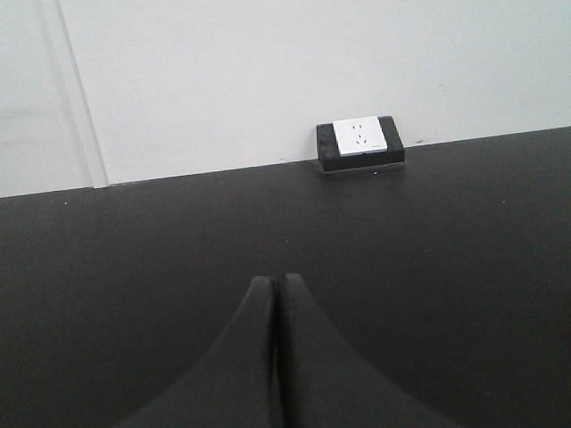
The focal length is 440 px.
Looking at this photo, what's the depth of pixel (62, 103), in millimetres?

Somewhere near 821 mm.

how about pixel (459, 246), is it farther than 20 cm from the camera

yes

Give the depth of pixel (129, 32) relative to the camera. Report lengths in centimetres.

The camera is 78.3 cm from pixel (129, 32).

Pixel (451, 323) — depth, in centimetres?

That's 37.6 cm.

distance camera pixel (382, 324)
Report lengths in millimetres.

Somewhere near 386 mm.

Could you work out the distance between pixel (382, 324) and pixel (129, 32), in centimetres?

I'd say 66.4 cm.

